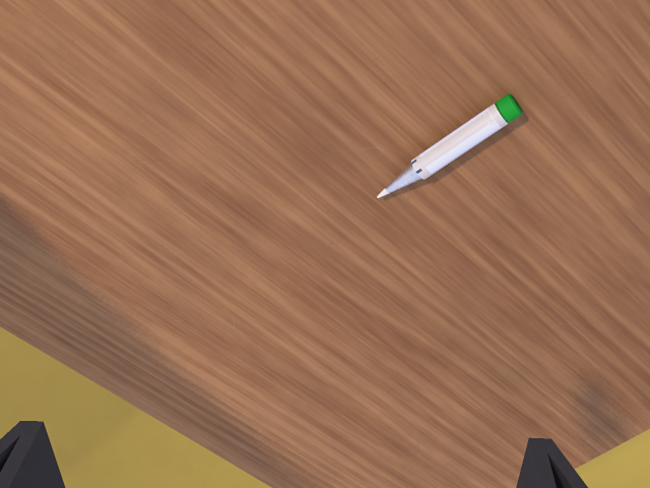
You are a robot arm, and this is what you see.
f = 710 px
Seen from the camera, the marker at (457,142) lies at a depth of 39.5 centimeters.
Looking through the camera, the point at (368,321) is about 49.3 centimeters away.
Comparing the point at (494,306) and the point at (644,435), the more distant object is the point at (644,435).
